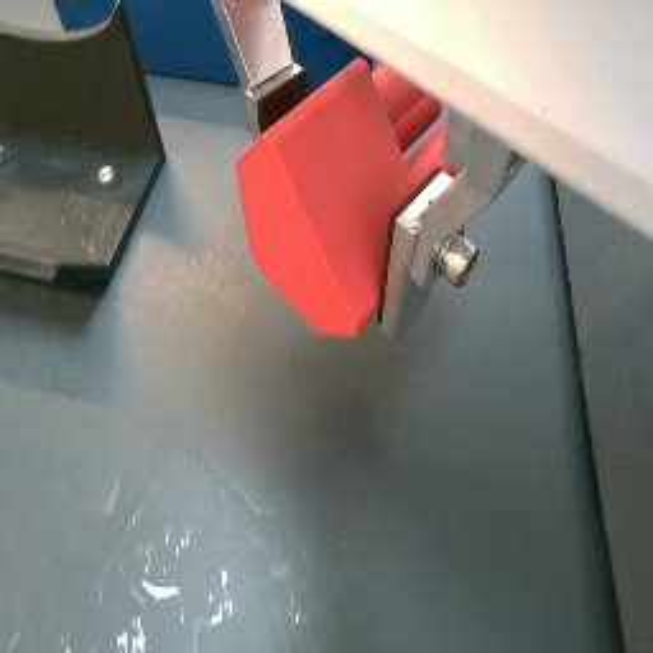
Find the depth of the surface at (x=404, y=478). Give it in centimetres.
17.7
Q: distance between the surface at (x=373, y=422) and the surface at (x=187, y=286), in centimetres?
11.5
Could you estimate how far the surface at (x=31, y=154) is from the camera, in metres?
0.251
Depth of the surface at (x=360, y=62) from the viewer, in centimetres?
13.0
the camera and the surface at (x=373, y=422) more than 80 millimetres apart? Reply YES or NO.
YES
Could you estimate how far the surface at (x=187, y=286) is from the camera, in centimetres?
21.9
